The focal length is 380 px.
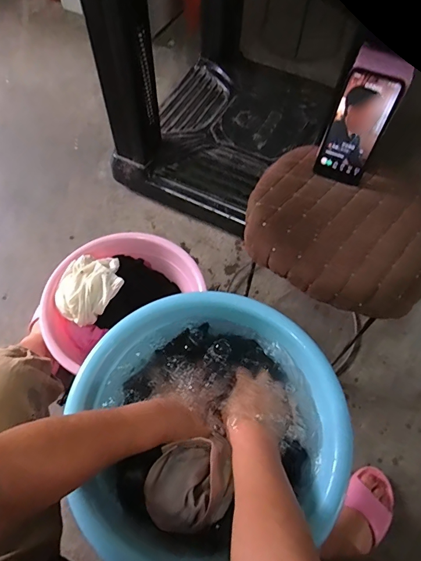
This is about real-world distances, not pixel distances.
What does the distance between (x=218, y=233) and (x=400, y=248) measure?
59.8 centimetres

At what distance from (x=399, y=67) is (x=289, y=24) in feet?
3.558

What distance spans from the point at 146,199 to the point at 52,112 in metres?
0.521

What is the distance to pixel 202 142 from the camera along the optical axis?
1109 mm

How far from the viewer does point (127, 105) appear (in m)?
0.915

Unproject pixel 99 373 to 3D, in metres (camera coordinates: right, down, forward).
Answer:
(-0.147, 0.124, 0.504)

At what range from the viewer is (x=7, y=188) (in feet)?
3.765

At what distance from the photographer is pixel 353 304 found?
1.790 feet

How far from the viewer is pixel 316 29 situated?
1360 millimetres

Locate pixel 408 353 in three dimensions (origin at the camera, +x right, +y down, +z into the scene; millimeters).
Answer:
(488, 180, 937)

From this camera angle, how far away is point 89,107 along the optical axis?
1336 mm

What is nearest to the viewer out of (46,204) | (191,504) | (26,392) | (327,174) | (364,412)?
(191,504)

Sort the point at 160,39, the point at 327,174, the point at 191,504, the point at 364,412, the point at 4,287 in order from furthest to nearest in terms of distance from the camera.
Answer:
the point at 160,39 → the point at 4,287 → the point at 364,412 → the point at 327,174 → the point at 191,504

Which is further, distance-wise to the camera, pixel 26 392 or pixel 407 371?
pixel 407 371

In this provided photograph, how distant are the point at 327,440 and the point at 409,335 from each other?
0.589 metres

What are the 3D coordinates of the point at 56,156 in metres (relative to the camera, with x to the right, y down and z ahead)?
(-0.496, -0.399, 1.222)

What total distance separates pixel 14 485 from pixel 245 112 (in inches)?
44.20

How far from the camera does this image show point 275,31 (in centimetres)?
142.5

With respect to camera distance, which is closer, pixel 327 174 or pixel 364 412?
pixel 327 174

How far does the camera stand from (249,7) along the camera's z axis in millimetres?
1506

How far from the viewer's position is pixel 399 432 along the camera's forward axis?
868mm

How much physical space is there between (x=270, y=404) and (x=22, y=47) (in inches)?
62.03

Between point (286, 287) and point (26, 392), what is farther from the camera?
point (286, 287)
